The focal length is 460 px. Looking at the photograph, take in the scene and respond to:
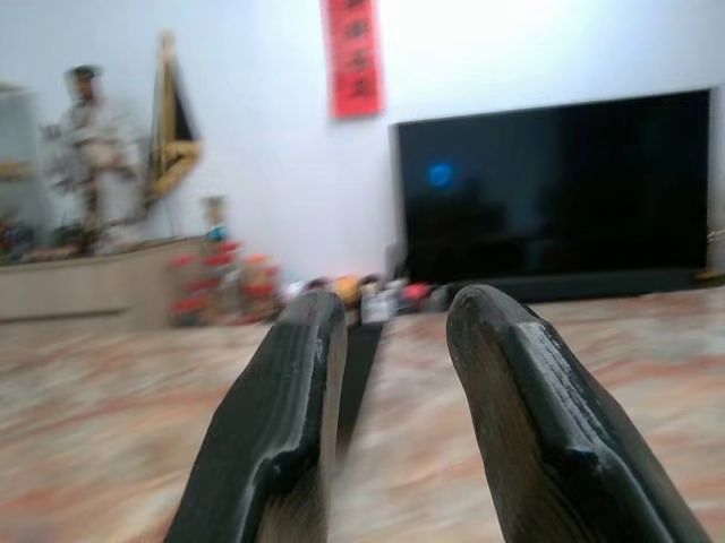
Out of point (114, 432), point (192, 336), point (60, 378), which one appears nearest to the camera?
point (114, 432)

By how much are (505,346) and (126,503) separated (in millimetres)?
472

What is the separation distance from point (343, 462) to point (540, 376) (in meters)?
0.425

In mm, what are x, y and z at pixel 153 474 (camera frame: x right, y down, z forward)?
(-216, 203, 466)

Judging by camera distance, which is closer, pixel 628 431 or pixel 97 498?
pixel 628 431

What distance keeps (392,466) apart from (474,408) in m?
0.377

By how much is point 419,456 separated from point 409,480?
38 mm

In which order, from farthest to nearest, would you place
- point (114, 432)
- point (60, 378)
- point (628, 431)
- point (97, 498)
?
point (60, 378) → point (114, 432) → point (97, 498) → point (628, 431)

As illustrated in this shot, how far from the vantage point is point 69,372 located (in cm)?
83.4

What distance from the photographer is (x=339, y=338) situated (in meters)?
0.082

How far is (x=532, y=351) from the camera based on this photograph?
70mm

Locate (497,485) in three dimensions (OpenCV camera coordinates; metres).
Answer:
(0.022, 0.035, 0.077)

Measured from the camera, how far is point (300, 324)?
78mm

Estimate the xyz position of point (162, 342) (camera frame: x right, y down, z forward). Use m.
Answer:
(-0.421, 0.139, 0.949)

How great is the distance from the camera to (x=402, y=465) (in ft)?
1.421

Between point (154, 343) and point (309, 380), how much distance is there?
3.238ft

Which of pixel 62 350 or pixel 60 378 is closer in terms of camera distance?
pixel 60 378

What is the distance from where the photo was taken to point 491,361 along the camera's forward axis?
0.077 m

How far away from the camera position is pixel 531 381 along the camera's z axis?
0.065 meters

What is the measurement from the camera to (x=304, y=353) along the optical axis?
7.0cm

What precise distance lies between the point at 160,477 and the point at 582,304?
0.791m

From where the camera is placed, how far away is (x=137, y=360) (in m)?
0.860
